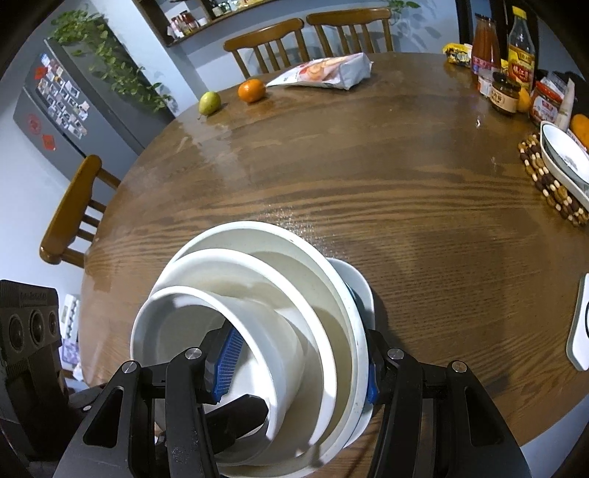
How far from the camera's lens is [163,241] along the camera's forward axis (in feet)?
0.941

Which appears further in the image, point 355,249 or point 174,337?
point 355,249

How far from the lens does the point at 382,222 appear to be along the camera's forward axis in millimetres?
196

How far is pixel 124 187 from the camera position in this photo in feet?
1.524

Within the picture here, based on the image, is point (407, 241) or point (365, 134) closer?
point (407, 241)

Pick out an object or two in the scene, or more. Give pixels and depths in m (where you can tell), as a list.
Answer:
- pear [209, 102]: 0.432 m
- snack bag [324, 71]: 0.309 m
- beaded trivet [545, 180]

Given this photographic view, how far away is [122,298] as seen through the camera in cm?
26.7

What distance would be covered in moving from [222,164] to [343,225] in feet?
0.742

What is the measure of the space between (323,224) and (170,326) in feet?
0.524

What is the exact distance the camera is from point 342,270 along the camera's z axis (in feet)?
0.545

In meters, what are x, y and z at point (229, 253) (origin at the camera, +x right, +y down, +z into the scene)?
(-0.028, 0.001, 0.099)

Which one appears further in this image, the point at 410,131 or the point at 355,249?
the point at 410,131

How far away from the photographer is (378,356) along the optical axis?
75 millimetres

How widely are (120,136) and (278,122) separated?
1133mm

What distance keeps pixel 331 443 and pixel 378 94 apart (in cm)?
44.3

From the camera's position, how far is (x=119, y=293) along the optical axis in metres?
0.274

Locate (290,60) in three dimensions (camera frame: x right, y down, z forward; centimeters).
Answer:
(-1.3, -115.3, 101.1)

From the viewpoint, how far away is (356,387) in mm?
69
